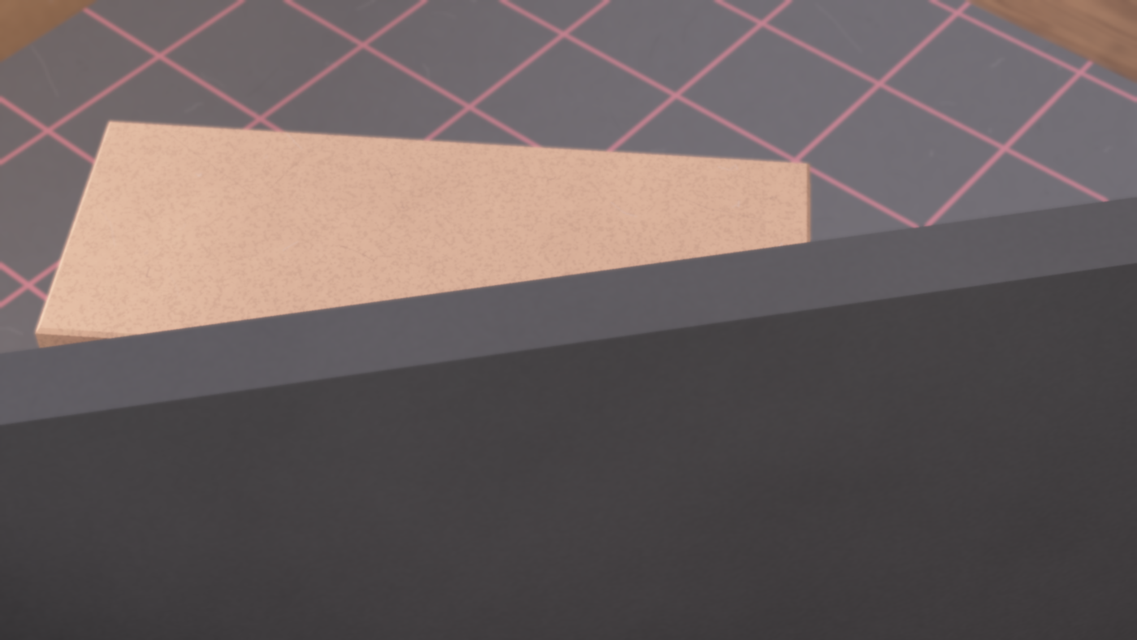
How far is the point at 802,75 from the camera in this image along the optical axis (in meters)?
0.548

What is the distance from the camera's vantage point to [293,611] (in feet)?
0.701

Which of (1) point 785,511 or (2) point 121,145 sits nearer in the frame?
(1) point 785,511

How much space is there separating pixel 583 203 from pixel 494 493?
0.609 feet

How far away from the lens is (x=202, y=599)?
8.23 inches

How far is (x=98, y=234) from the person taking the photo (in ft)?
1.244

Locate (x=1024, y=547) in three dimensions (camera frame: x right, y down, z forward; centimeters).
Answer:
(5.5, 2.7, 23.3)

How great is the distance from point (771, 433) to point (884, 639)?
0.049 meters

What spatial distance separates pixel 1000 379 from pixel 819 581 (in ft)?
0.122

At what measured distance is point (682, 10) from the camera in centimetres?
56.7

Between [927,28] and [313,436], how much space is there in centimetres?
40.3

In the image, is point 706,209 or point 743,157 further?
point 743,157

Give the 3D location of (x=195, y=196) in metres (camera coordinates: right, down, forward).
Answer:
(-0.074, -0.025, 0.386)

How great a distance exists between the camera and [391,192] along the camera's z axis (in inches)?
15.25

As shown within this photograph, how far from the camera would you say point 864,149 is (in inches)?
20.80

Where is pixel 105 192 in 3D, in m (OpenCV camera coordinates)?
(-0.092, -0.025, 0.387)

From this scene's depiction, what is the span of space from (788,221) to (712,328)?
7.64 inches

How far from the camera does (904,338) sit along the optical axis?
199 millimetres

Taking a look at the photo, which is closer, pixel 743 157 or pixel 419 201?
pixel 419 201

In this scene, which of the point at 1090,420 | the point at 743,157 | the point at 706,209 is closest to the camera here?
the point at 1090,420

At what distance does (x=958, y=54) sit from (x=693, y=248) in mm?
207

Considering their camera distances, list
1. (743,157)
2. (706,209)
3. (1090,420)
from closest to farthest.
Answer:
1. (1090,420)
2. (706,209)
3. (743,157)

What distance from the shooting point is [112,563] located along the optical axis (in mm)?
201
